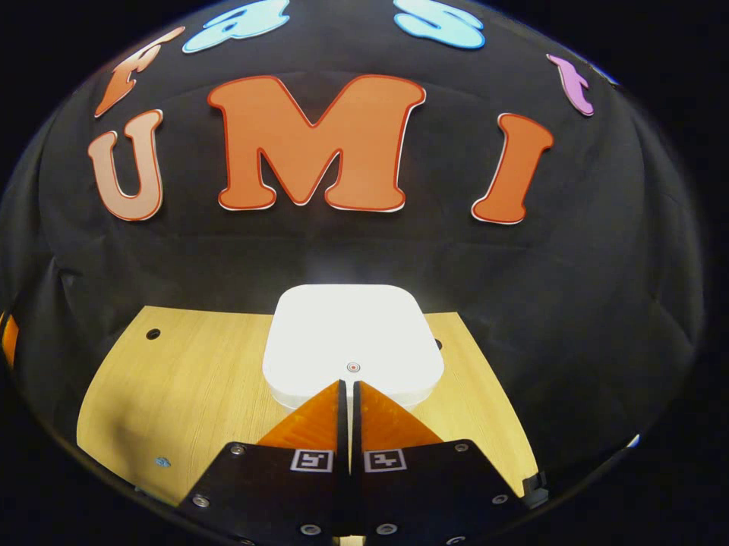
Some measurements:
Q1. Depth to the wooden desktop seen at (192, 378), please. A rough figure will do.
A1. Approximately 41cm

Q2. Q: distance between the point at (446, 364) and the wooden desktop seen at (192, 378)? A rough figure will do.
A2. Approximately 62cm

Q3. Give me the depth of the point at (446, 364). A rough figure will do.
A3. Approximately 55cm

